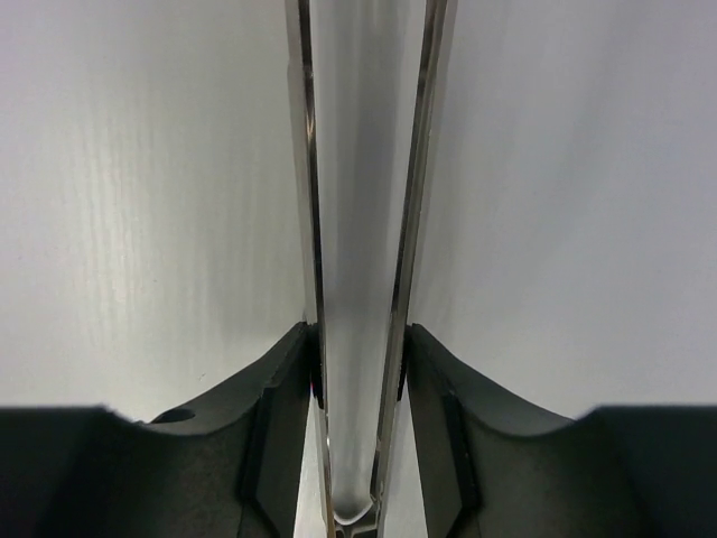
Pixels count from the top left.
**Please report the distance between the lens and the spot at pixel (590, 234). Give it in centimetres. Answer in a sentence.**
The z-distance from the camera to the spot at pixel (590, 234) is 14.8 cm.

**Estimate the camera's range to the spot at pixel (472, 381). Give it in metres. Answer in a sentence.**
The camera sees the spot at pixel (472, 381) at a depth of 0.092 m.

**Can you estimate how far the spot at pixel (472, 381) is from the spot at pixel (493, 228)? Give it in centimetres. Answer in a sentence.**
The straight-line distance between the spot at pixel (493, 228) and the spot at pixel (472, 381) is 6.6 cm.

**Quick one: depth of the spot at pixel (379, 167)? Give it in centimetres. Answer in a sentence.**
The spot at pixel (379, 167) is at a depth of 12.9 cm.

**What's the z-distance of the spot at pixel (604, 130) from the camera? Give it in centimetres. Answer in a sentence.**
Measured from the camera, the spot at pixel (604, 130) is 13.3 cm away.

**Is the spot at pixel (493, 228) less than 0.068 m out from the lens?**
No

